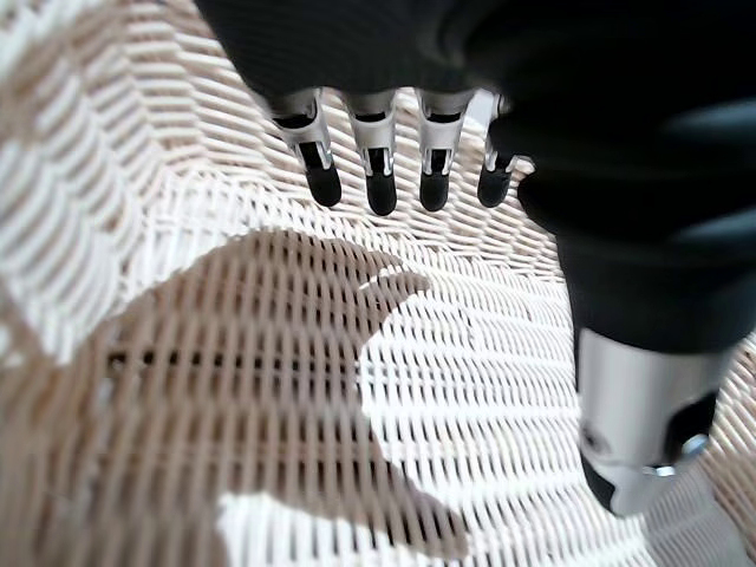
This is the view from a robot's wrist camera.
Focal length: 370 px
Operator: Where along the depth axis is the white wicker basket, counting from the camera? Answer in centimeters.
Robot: about 11.3 cm
